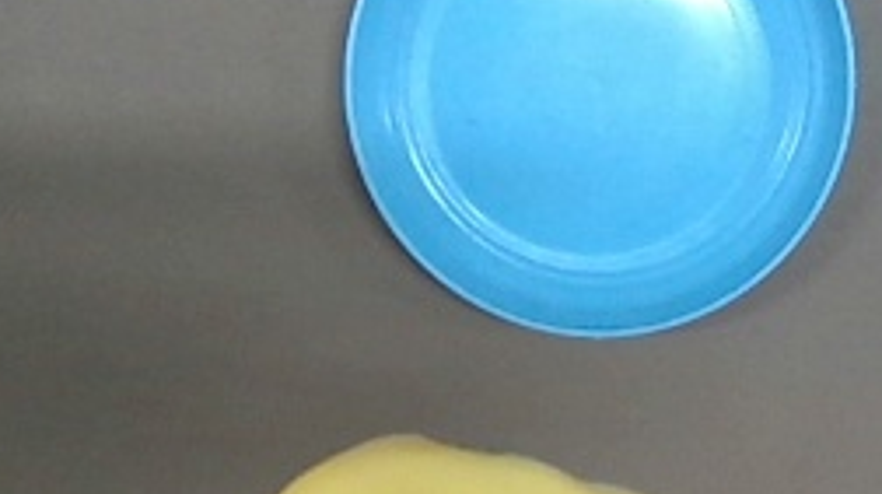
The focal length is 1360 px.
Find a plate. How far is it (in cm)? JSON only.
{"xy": [603, 47], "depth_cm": 53.6}
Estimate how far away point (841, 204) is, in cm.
55.1
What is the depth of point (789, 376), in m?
0.57
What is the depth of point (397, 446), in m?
0.14
